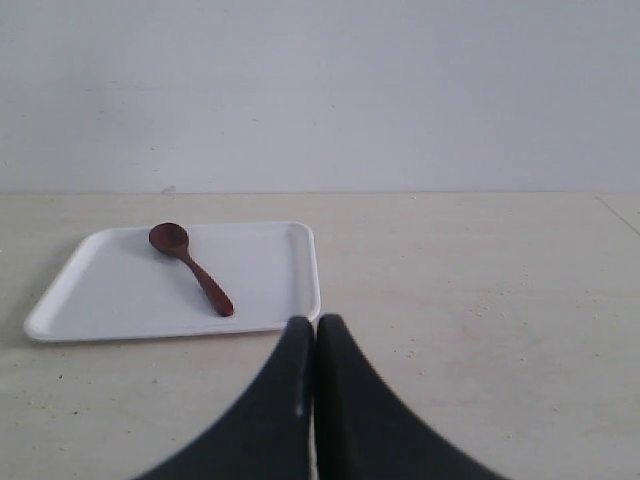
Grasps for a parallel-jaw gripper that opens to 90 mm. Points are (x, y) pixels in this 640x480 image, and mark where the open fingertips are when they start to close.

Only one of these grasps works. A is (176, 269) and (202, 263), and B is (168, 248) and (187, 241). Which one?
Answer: A

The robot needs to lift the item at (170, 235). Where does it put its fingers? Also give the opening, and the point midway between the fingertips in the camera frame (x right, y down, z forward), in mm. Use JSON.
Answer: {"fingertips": [[178, 274], [208, 265]], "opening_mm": 32, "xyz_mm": [-132, 53, 522]}

